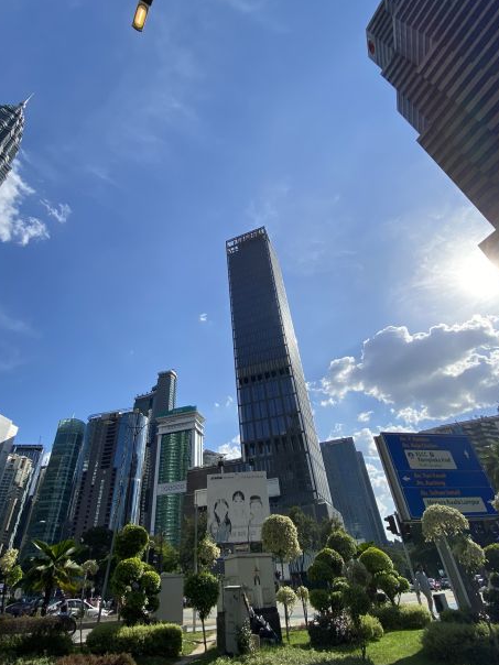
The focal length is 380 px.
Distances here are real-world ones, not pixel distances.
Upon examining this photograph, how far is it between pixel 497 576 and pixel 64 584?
26.4 metres

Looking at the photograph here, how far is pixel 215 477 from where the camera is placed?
48.2 metres

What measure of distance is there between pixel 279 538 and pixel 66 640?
10380 mm

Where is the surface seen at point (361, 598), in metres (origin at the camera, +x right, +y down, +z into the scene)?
(3.80, 9.18, 13.68)

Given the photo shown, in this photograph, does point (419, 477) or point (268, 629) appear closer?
point (268, 629)

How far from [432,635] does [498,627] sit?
1959 millimetres

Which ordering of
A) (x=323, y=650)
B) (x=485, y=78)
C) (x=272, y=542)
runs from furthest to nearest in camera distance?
(x=485, y=78), (x=272, y=542), (x=323, y=650)

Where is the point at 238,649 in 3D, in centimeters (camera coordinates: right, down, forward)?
(-44, 1041, 1280)

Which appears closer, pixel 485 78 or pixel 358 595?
pixel 358 595

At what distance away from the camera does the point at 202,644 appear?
1923 centimetres

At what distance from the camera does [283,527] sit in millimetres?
20337

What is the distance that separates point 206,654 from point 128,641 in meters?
3.03

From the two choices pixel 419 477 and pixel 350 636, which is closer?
pixel 350 636

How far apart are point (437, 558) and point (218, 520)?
44685 millimetres

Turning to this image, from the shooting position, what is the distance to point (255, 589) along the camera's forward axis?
17541 millimetres

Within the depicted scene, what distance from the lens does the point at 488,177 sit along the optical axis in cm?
7052

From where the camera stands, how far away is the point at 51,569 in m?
17.7

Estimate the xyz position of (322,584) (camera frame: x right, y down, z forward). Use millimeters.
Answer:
(4425, 15788, 24665)

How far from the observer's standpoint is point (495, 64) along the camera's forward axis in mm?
58676

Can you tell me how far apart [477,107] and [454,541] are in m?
73.0

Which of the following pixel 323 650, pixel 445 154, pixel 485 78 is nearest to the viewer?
pixel 323 650

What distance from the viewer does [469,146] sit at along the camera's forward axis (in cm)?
7098

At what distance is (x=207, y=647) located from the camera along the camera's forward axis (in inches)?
681
